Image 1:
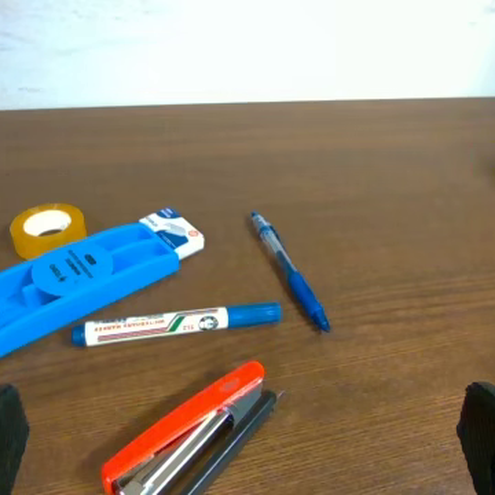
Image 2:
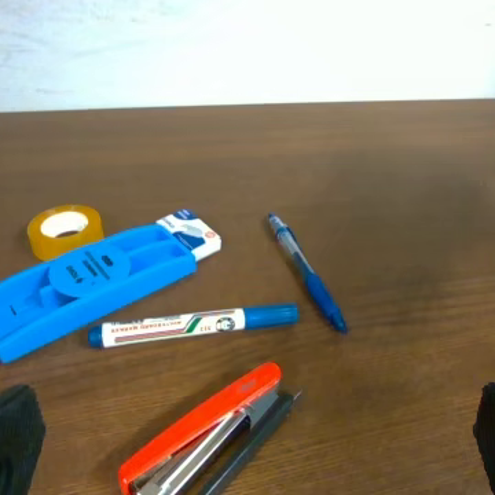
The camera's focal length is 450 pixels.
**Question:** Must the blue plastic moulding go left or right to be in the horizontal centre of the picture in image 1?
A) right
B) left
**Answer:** A)

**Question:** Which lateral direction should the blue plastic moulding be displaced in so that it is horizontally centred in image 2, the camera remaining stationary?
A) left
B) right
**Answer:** B)

